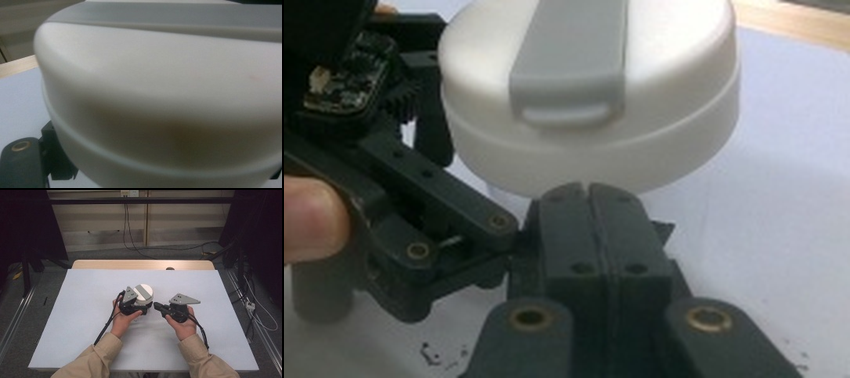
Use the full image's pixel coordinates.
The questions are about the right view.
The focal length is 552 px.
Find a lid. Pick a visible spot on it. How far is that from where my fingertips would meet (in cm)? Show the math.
Where the fingertips would meet: at (579, 227), depth ≈ 11.2 cm
Lid: at (588, 69), depth ≈ 12.0 cm
Ahead = object depth - fingertip depth = 12.0 - 11.2 = 0.8 cm
Right of the fingertips ≈ 0.3 cm
Down from the fingertips ≈ -3.4 cm
Straight-line distance = √(ahead² + right² + down²) = √(0.8² + 0.3² + (-3.4)²) = 3.5 cm
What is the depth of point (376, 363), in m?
0.208
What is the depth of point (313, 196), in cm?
12.3
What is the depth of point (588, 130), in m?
0.122
